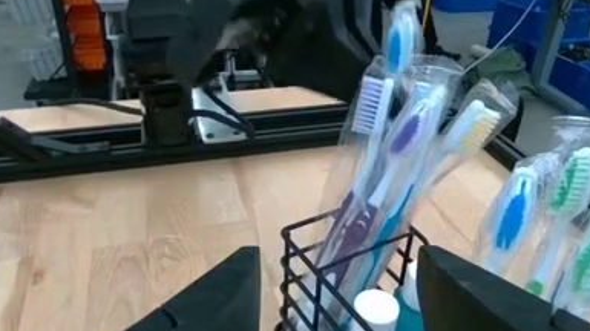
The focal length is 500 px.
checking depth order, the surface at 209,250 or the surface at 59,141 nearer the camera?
The surface at 209,250
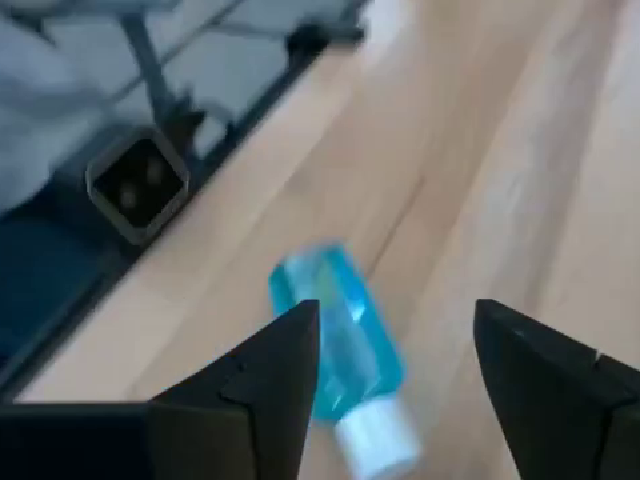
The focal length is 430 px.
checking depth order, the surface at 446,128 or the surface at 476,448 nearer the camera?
The surface at 476,448
